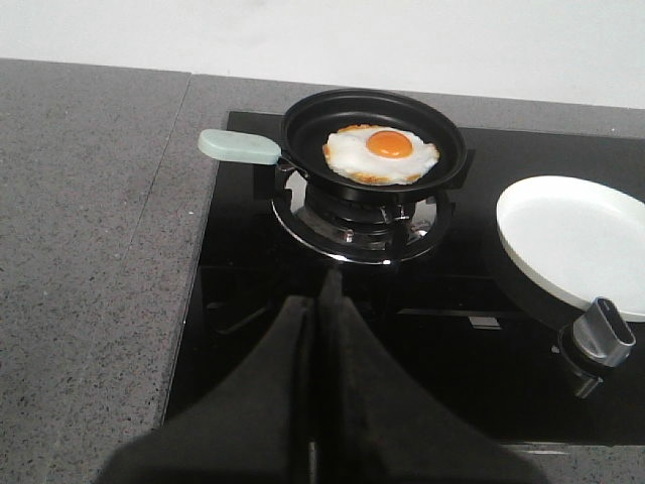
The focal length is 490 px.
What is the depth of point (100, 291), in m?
0.386
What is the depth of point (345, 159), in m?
0.424
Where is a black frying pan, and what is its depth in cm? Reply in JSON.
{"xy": [316, 116], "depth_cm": 47.9}
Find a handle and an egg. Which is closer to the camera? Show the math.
Handle: pixel (223, 145), depth ≈ 34.9 cm
Egg: pixel (366, 153), depth ≈ 43.4 cm
Depths: 34.9 < 43.4
Closer: handle
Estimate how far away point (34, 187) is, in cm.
47.0
